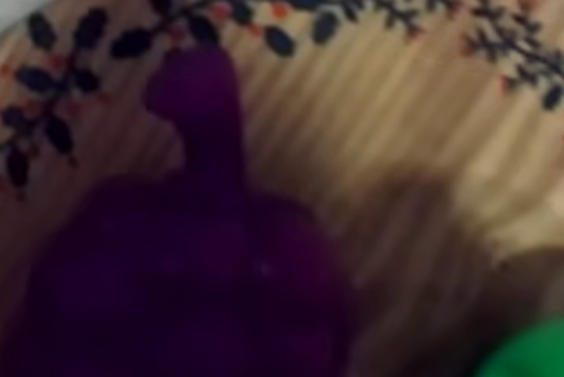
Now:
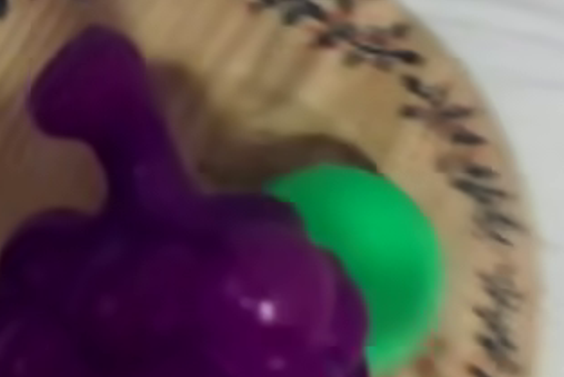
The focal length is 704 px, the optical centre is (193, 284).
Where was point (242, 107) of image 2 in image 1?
[484, 212]
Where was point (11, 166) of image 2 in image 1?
hidden
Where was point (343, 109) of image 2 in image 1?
out of view
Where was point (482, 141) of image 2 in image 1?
out of view
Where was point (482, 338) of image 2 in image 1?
out of view
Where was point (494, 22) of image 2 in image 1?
out of view
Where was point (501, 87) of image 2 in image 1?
out of view
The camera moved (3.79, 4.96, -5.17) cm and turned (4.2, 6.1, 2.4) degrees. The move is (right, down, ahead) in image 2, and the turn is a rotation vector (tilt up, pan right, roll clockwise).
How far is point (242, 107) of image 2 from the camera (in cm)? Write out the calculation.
In image 1: (484, 212)
Lens distortion: too large to triangulate
Estimated depth ≈ 22.1 cm
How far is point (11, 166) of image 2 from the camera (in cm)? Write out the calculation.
In image 1: hidden, so can't triangulate
Estimated depth ≈ 20.7 cm
